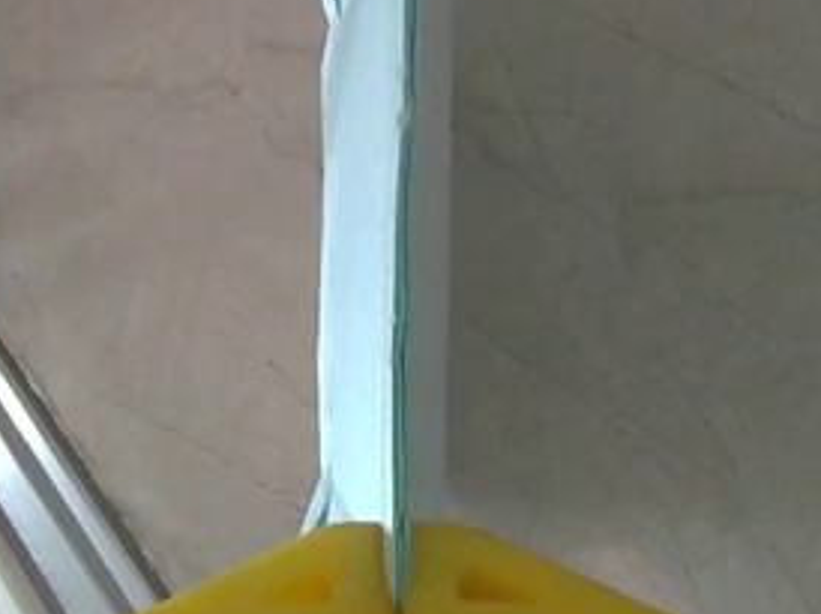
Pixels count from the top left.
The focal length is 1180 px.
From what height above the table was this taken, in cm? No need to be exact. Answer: 32
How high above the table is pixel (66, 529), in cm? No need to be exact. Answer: 0
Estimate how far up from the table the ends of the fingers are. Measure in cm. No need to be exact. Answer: 24
